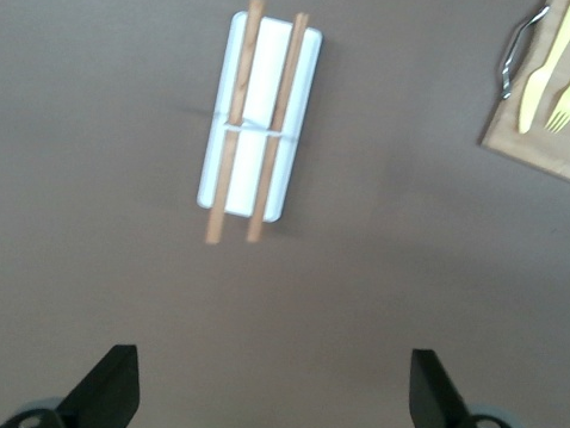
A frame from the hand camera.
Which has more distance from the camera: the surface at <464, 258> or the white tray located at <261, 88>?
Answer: the surface at <464, 258>
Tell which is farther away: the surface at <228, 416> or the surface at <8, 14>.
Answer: the surface at <228, 416>
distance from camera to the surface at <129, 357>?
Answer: roughly 149 mm
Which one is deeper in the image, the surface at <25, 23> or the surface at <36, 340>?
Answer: the surface at <36, 340>
